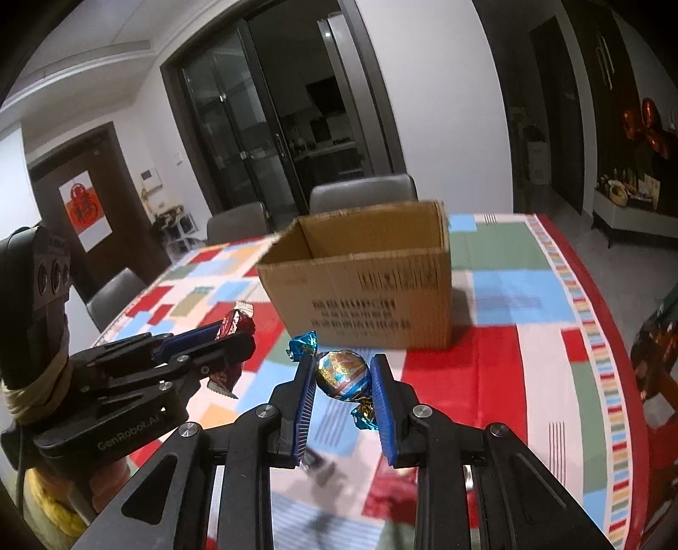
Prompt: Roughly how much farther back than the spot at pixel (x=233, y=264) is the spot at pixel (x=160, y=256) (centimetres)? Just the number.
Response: 121.2

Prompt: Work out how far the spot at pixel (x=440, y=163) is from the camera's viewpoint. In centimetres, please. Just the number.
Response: 118.0

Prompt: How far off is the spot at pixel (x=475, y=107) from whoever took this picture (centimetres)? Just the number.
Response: 91.7

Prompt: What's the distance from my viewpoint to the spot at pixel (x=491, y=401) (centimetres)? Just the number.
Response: 23.8

